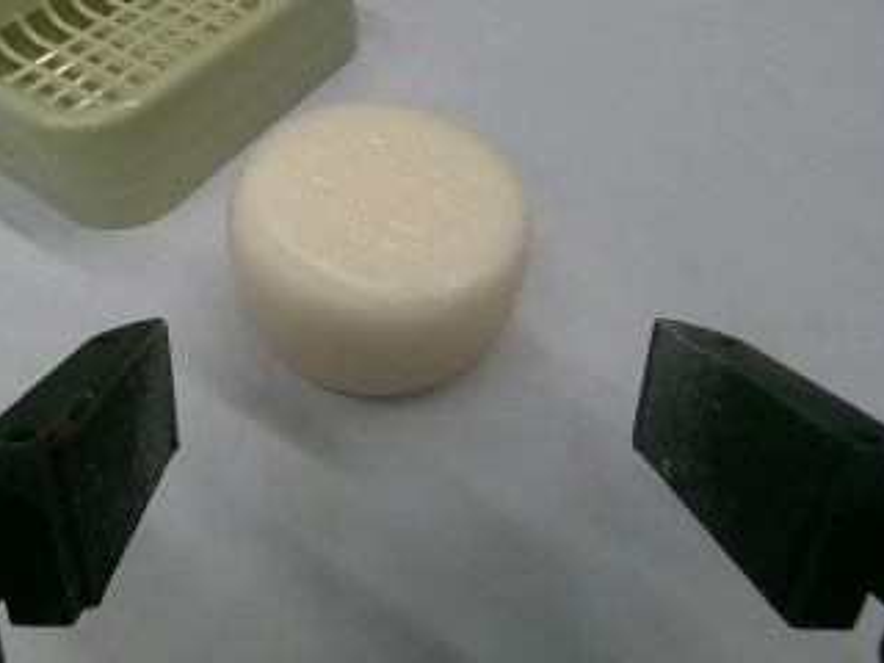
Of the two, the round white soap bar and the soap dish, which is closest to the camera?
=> The round white soap bar is nearer the lens.
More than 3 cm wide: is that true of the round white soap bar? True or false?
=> true
